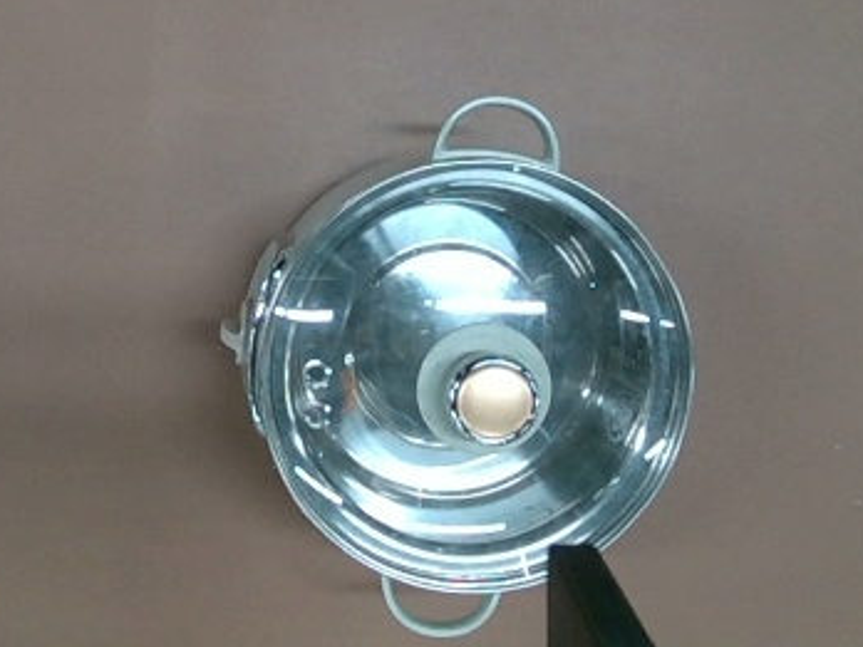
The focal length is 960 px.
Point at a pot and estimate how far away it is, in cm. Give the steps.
Pixel: (462, 335)
Opposite edges: (288, 484), (650, 250)
Span in pixels = sqrt((650 - 288)^2 + (484 - 250)^2) = 431 px
Physical span: about 24.1 cm
Distance = focal length * physical span / span in pixels = 960 * 24.1 / 431 = 53.7 cm
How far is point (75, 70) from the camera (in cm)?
64.6
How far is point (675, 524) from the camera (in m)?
0.67
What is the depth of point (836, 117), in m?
0.66
